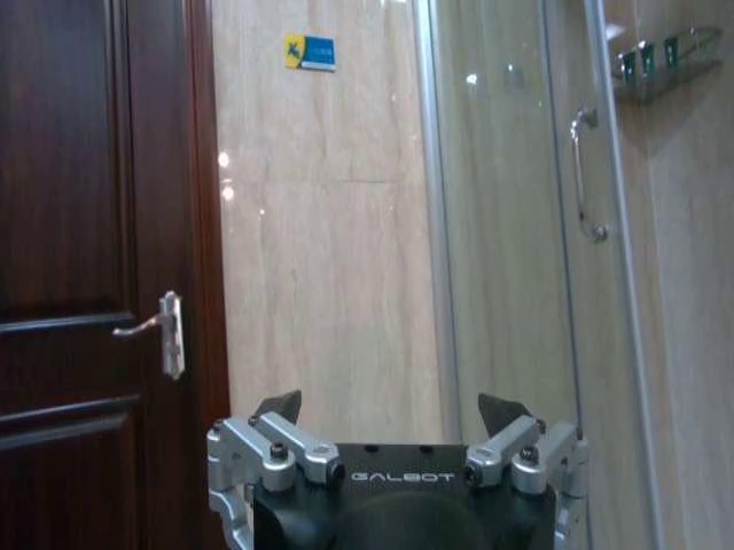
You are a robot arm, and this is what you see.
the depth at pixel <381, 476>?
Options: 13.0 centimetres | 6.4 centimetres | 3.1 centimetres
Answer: 13.0 centimetres
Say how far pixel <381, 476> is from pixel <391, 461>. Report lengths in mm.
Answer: 8 millimetres
